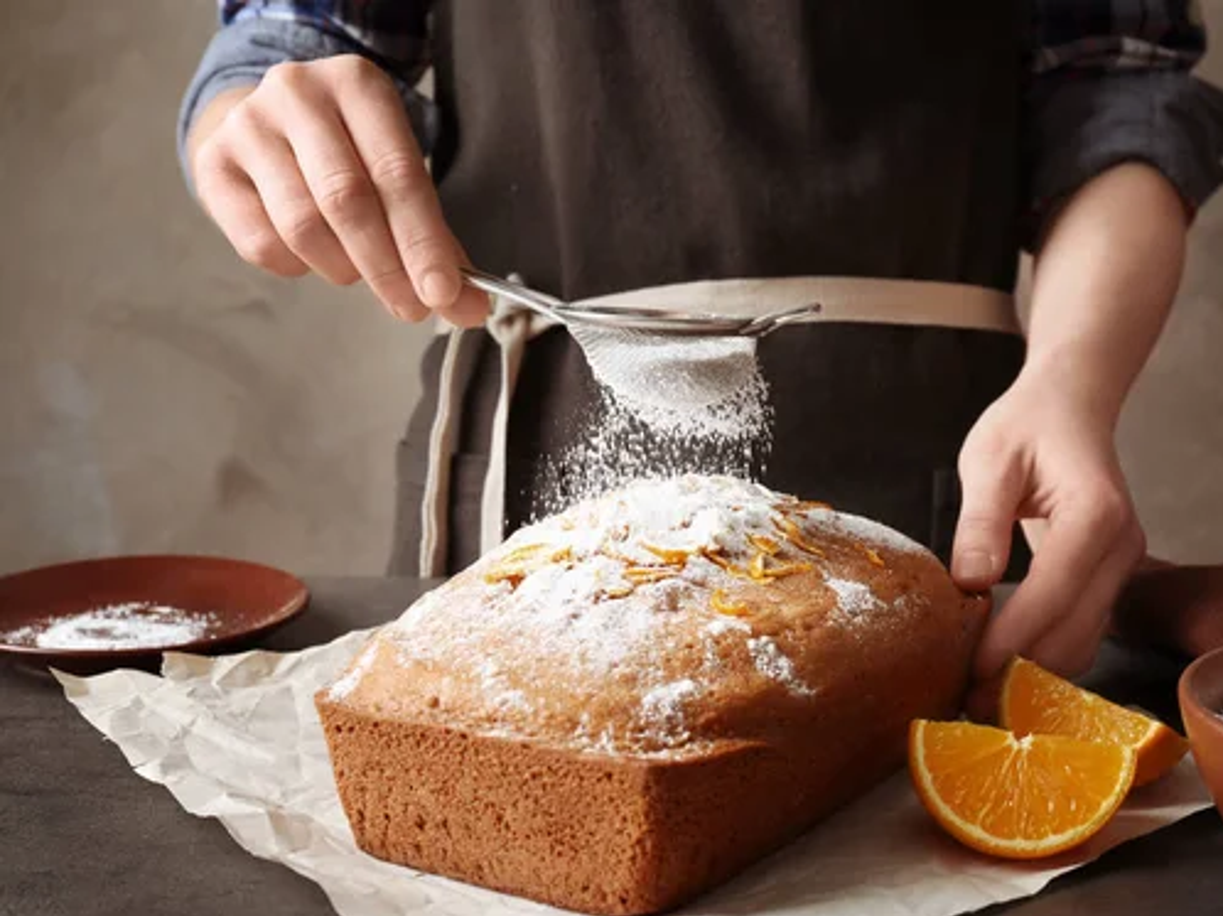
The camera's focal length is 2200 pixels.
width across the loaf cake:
13 cm
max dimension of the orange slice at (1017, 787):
7 cm
